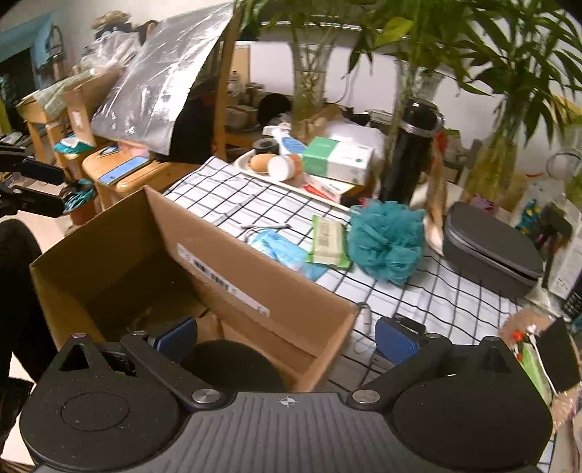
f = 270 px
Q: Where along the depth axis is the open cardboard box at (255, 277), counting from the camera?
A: 8.6 in
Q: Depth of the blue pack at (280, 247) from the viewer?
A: 16.8 in
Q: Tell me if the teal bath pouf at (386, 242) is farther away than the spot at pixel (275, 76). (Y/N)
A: N
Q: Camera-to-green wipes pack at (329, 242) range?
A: 16.6 in
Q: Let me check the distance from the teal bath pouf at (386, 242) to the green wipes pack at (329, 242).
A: 3.6 in
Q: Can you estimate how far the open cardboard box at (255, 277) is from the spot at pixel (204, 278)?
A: 3.2 in
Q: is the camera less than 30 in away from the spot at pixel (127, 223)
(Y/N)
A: Y
